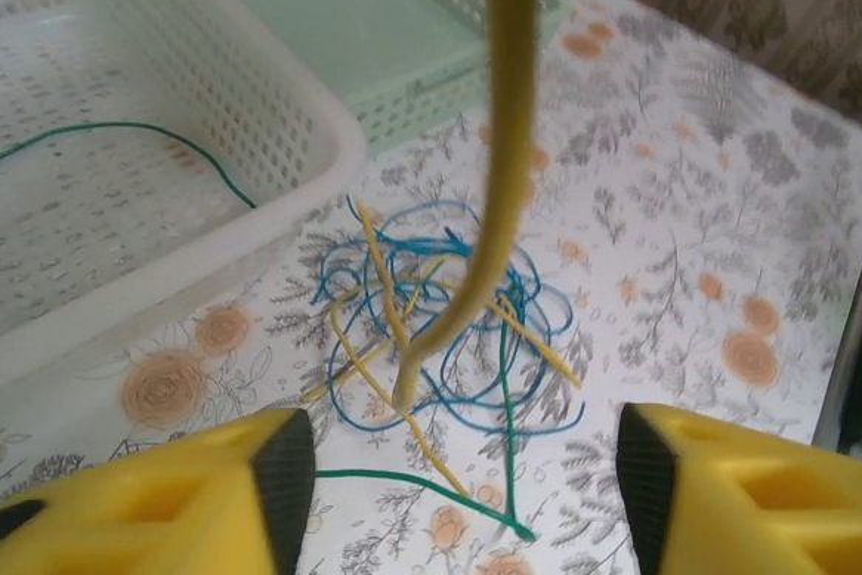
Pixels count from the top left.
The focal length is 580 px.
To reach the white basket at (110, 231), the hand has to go left.
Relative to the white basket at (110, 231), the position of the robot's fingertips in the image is lower.
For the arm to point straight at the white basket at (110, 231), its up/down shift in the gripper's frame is 8 cm down.
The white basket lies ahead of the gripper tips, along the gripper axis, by 23 cm.
